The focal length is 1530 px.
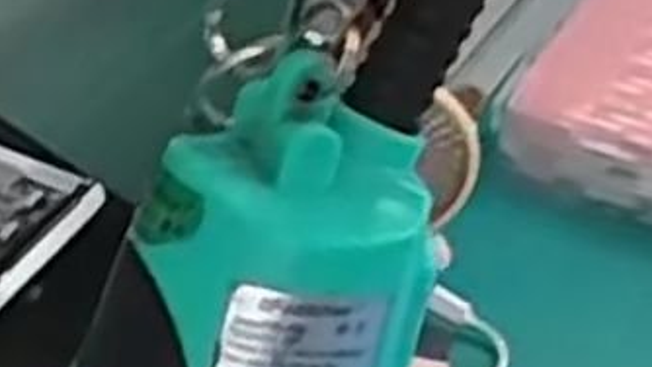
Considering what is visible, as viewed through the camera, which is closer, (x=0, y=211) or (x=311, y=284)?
(x=311, y=284)

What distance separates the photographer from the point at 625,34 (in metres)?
0.788

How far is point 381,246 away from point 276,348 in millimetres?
19

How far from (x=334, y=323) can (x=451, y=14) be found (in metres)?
0.044

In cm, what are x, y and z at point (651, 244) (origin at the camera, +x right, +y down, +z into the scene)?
(14.8, 2.8, 71.9)

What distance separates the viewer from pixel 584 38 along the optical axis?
0.783 metres

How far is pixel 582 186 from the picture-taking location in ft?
2.380

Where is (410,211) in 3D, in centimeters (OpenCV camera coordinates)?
(1.1, 0.4, 20.8)

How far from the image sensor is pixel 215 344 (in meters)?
0.202

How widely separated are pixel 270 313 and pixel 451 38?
1.76 inches

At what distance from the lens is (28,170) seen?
0.676 metres

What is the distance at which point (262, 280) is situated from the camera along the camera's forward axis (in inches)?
7.83

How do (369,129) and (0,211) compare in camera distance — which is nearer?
(369,129)

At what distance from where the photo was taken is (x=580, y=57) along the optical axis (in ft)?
2.561

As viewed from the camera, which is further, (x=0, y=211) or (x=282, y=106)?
(x=0, y=211)

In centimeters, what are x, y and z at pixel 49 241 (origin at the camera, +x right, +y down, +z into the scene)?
(-11.4, 2.4, 62.8)

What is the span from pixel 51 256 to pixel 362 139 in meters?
0.434

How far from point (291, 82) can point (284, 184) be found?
0.045ft

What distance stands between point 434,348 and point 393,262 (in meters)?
0.450

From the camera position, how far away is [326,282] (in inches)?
7.90

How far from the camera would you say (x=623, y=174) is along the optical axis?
2.352ft
